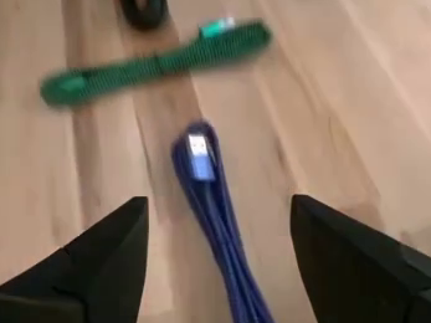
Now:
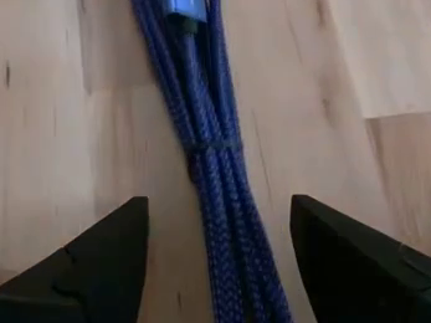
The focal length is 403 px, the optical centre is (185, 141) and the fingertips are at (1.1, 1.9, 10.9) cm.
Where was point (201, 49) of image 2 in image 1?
[214, 194]
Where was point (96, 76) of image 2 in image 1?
[162, 214]
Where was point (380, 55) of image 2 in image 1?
[318, 177]
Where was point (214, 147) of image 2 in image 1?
[224, 242]
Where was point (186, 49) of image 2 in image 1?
[206, 196]
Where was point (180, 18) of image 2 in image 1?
[202, 183]
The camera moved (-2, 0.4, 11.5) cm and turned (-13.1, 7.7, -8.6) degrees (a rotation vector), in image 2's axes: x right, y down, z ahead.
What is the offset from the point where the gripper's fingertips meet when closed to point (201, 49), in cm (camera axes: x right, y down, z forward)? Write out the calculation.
In image 1: (214, 194)
Lens distortion: small
With the camera's turn undone = (214, 194) rotated by (13.1, -7.7, 8.6) degrees = (158, 101)
Disparity in y = 101 - 49 = 52 px
Pixels from centre = 101 - 141 = -40 px
Depth = (focal length * move down - pixels from centre * move ahead) / disparity = (403 * 0.4 - (-40) * 11.5) / 52 = (161.2 - (-460)) / 52 = 621.2 / 52 = 11.9 cm
Right of the camera = (x - centre x) * depth / focal length = (201 - 185) * 11.9 / 403 = 0.5 cm
Down from the camera = (y - centre y) * depth / focal length = (49 - 141) * 11.9 / 403 = -2.7 cm
Offset = (right, down, depth) - fingertips = (0.5, -2.7, 11.9) - (1.1, 1.9, 10.9) = (-0.6, -4.6, 1.0) cm
Between the fingers? no
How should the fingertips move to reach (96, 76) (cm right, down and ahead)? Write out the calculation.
In image 1: (162, 214)
Lens distortion: small
With the camera's turn undone = (162, 214) rotated by (13.1, -7.7, 8.6) degrees = (104, 113)
Disparity in y = 113 - 76 = 37 px
Pixels from centre = 113 - 141 = -28 px
Depth = (focal length * move down - pixels from centre * move ahead) / disparity = (403 * 0.4 - (-28) * 11.5) / 37 = (161.2 - (-322)) / 37 = 483.2 / 37 = 13.1 cm
Right of the camera = (x - centre x) * depth / focal length = (96 - 185) * 13.1 / 403 = -2.9 cm
Down from the camera = (y - centre y) * depth / focal length = (76 - 141) * 13.1 / 403 = -2.1 cm
Offset = (right, down, depth) - fingertips = (-2.9, -2.1, 13.1) - (1.1, 1.9, 10.9) = (-4.0, -4.0, 2.2) cm
Between the fingers? no
